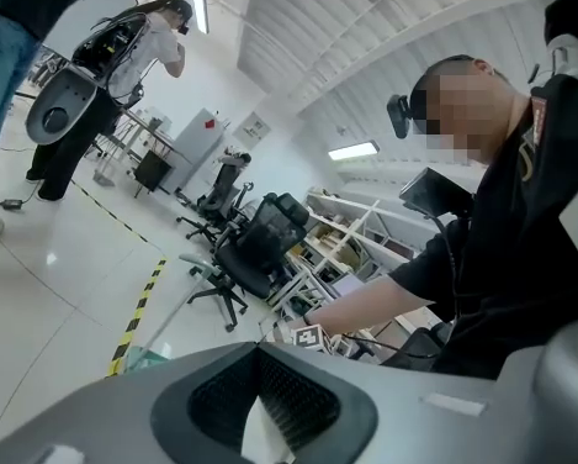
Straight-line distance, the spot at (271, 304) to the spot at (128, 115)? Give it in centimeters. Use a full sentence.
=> In the real scene, the spot at (271, 304) and the spot at (128, 115) are separated by 304.4 centimeters, point to point.
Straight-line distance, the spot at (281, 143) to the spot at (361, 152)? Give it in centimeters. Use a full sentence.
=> In the real scene, the spot at (281, 143) and the spot at (361, 152) are separated by 168.3 centimeters, point to point.
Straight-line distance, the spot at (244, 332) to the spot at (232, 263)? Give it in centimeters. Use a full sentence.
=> In the real scene, the spot at (244, 332) and the spot at (232, 263) are separated by 68.2 centimeters, point to point.
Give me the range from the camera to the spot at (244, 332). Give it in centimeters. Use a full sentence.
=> The depth of the spot at (244, 332) is 143.0 centimeters.
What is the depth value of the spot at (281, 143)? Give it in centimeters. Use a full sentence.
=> The distance between the lens and the spot at (281, 143) is 369.3 centimeters.
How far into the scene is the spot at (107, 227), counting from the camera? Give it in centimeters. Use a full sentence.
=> The spot at (107, 227) has a depth from the camera of 100.6 centimeters.
